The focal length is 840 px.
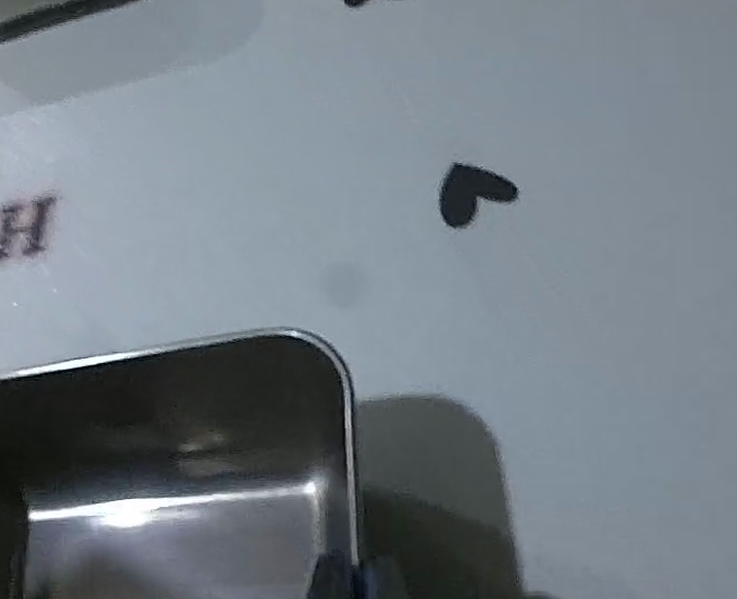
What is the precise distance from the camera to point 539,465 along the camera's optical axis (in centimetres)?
20.4

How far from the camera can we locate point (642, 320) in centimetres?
22.0

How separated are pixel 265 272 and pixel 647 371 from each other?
11.4cm

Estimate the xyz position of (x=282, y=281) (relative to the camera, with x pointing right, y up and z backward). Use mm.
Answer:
(-25, 5, -246)

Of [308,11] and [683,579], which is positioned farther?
[308,11]

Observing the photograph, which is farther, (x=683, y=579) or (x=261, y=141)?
(x=261, y=141)

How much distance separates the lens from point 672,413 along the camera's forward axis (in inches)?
8.03

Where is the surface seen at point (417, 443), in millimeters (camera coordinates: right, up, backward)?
(12, -37, -211)

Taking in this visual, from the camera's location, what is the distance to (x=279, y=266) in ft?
0.816

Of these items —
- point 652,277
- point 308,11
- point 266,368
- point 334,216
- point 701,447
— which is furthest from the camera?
point 308,11

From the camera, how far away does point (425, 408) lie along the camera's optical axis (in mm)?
216

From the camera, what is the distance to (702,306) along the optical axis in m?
0.218

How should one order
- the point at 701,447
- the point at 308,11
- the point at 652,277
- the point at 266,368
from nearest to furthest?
the point at 266,368
the point at 701,447
the point at 652,277
the point at 308,11

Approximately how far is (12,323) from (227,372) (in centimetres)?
11.6

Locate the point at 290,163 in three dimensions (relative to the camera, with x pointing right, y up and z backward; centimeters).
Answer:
(-2.5, 4.5, -27.0)

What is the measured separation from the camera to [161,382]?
0.179 m

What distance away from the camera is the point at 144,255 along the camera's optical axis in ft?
0.855

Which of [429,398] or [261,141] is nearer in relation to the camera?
[429,398]

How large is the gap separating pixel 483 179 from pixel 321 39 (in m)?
0.092

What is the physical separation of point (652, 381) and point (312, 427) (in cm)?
9.0

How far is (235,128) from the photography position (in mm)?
283

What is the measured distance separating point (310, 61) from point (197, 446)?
159 mm

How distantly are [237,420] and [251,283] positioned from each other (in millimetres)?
68
